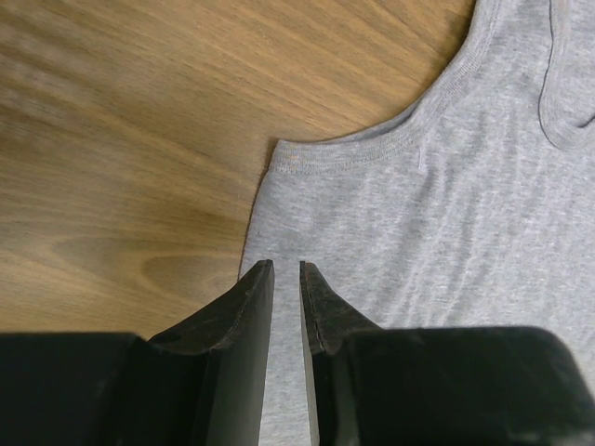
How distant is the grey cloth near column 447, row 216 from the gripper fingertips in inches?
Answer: 4.6 inches.
